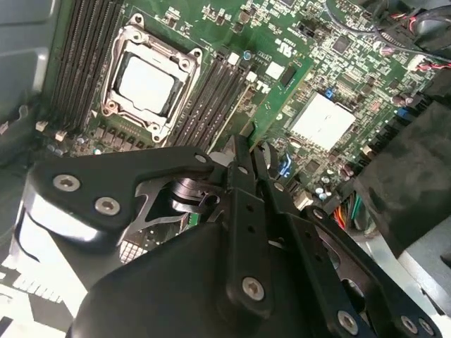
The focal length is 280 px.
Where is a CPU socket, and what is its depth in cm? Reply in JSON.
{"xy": [151, 80], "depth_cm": 25.3}
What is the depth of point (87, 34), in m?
0.242
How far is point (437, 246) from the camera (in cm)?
17.4
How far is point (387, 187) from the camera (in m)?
0.224
